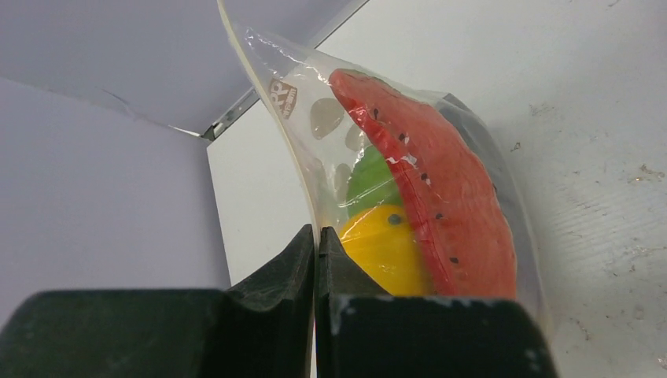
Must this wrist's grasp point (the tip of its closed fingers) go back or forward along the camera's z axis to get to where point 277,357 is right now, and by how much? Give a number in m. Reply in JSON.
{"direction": "back", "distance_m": 0.093}

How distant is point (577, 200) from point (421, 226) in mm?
204

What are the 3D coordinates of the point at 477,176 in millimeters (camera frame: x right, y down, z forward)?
(77, -9, 179)

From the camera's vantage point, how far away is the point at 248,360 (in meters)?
0.048

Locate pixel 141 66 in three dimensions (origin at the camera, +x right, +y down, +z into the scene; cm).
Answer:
(-28.1, -18.8, 50.0)

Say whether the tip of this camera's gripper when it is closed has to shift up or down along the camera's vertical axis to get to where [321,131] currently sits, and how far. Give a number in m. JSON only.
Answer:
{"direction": "up", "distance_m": 0.048}

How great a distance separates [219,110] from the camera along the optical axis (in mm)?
639

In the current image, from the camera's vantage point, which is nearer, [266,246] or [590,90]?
[590,90]

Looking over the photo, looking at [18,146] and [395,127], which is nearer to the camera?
[395,127]

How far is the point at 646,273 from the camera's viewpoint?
0.253 metres

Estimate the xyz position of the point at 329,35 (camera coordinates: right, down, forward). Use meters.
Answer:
(-0.004, -0.234, 0.504)

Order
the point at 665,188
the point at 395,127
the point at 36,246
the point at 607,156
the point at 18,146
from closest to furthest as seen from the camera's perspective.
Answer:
the point at 395,127
the point at 665,188
the point at 607,156
the point at 36,246
the point at 18,146

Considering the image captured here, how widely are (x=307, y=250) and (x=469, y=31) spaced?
0.357m

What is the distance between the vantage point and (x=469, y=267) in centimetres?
16.4

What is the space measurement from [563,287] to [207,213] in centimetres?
52.9

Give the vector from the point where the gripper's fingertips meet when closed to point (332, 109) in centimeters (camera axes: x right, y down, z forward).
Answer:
(0.5, -5.9, 2.4)

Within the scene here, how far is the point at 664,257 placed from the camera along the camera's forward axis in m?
0.249

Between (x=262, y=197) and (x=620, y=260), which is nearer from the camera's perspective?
(x=620, y=260)

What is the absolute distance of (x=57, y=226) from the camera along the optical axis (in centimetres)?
41.7

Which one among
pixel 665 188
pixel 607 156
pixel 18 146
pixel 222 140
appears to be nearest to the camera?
pixel 665 188

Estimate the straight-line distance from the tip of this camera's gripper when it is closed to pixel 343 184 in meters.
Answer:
0.036

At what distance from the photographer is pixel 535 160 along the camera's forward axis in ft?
1.016

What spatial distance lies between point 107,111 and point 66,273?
0.272 meters

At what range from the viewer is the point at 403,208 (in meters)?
0.170

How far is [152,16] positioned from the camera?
43.8cm

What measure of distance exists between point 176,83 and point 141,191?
0.182 m

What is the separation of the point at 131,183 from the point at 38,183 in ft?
0.375
